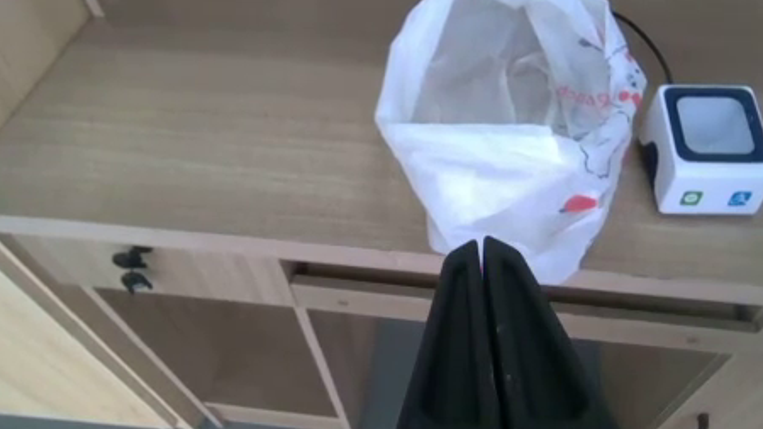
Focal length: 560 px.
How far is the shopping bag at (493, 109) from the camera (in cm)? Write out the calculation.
Actual span ≈ 21.7 cm
Edge pixels: (384, 78), (625, 147)
Apparent span = √((625 − 384)² + (147 − 78)²) = 251 px
Distance from the camera = focal length × actual span / apparent span = 560 × 21.7 / 251 = 48.4 cm
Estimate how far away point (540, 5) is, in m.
0.504
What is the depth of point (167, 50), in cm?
61.6
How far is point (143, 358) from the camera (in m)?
0.806
